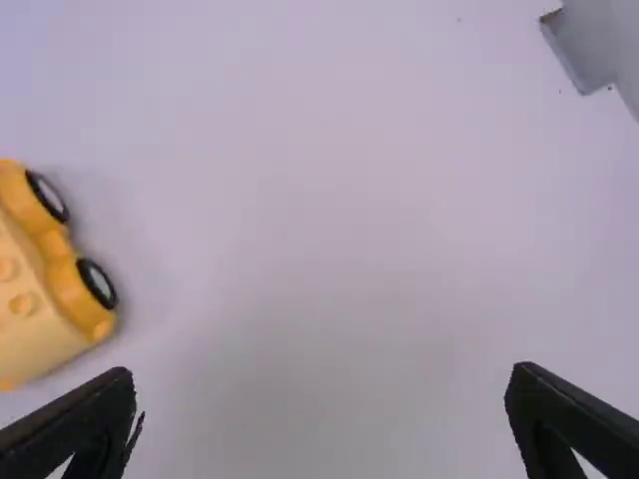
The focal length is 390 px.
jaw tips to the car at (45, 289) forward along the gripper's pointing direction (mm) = 62
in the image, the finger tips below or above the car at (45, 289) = below
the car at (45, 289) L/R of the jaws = left
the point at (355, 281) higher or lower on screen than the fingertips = higher
